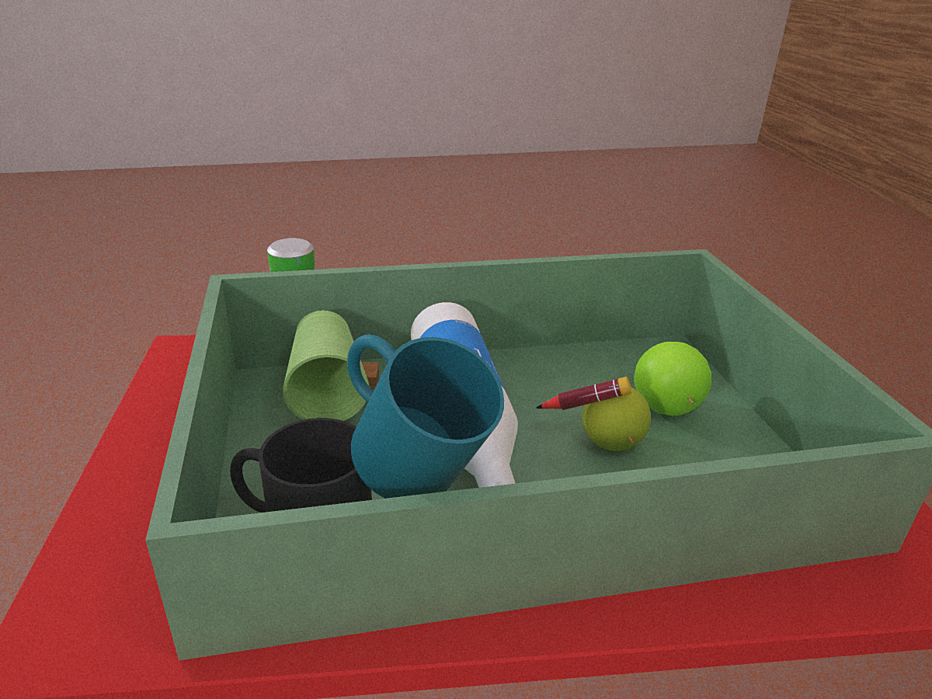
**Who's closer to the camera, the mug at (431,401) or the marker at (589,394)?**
The mug

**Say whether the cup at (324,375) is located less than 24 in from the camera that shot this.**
No

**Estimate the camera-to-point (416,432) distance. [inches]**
18.2 in

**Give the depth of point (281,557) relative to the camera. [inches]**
18.7 in

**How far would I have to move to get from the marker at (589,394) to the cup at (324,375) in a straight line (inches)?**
11.5 in

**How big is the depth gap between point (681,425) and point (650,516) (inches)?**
9.3 in

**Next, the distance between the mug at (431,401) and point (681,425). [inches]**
12.9 in

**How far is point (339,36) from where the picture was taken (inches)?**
145.2 in

